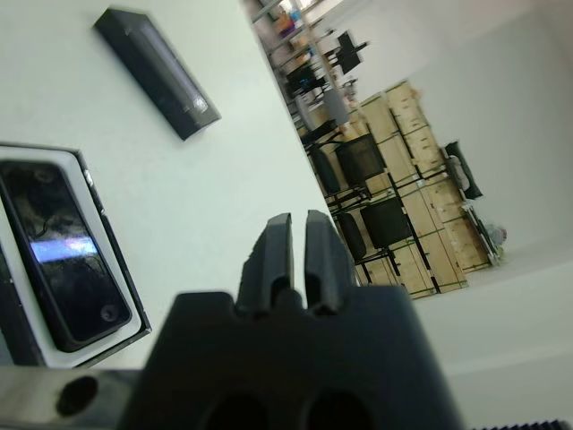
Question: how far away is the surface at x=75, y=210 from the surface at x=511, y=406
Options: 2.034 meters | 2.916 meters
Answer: 2.916 meters

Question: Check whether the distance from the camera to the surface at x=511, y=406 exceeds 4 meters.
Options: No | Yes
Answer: No

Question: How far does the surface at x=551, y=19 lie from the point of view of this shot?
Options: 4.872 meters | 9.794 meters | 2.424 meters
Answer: 2.424 meters

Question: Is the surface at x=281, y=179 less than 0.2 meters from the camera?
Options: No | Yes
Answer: No

